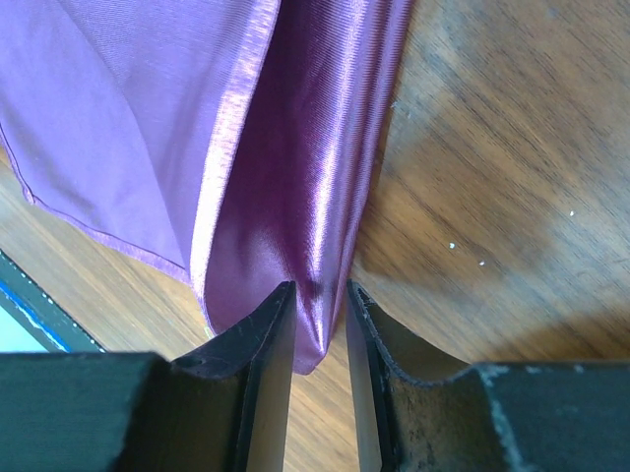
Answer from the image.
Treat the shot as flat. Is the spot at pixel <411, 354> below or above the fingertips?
below

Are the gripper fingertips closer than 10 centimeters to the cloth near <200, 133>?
yes

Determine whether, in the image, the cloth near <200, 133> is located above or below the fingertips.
above

